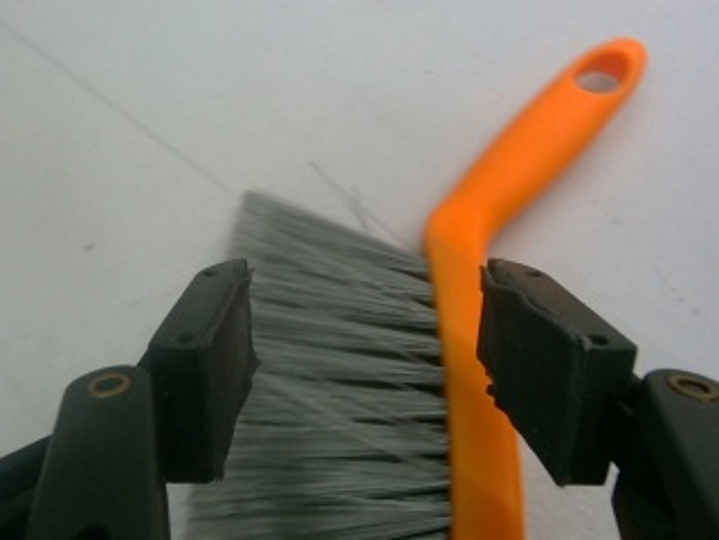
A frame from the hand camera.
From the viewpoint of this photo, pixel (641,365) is 14.5 cm away.
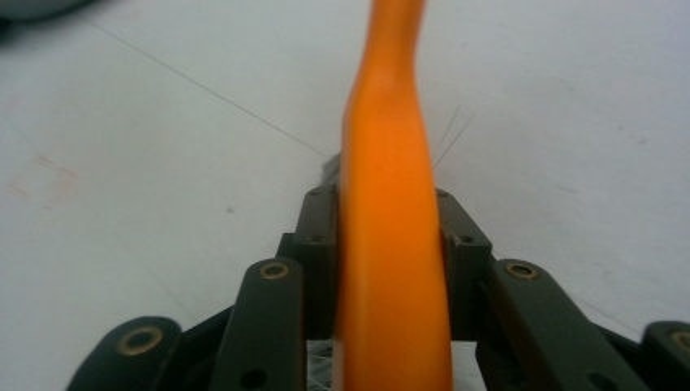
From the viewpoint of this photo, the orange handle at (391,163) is 9.1 cm away.
